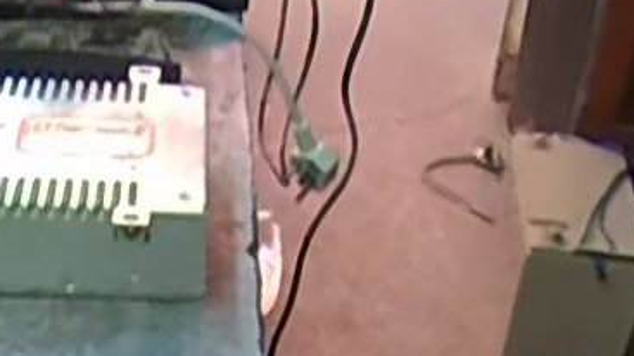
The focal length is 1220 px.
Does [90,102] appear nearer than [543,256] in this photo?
Yes

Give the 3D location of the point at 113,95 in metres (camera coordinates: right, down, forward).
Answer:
(-0.101, -0.041, 0.600)

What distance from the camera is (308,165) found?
857 millimetres

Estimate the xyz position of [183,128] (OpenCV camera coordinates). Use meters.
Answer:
(-0.064, -0.024, 0.583)

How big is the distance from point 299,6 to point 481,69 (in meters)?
1.587

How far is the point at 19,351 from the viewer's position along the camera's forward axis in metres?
0.510

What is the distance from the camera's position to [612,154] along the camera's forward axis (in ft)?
6.415

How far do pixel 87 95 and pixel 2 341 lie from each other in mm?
143

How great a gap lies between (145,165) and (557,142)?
4.817 ft

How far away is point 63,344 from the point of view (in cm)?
51.5

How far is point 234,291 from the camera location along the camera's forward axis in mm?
556

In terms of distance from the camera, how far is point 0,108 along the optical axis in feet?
1.919

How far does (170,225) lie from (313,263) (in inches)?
62.79

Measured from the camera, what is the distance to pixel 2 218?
1.696ft

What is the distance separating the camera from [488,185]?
7.287 feet

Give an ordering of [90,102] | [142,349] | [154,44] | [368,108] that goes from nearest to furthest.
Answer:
[142,349], [90,102], [154,44], [368,108]

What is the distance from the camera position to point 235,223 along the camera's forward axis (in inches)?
23.62

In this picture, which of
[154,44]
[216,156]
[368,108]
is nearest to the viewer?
[216,156]

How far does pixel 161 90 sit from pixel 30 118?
0.070m

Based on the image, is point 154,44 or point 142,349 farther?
point 154,44

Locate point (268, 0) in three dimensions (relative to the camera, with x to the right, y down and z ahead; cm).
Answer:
(-4.4, -15.8, 110.0)

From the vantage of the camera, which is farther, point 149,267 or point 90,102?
point 90,102

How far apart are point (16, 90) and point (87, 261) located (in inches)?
4.53
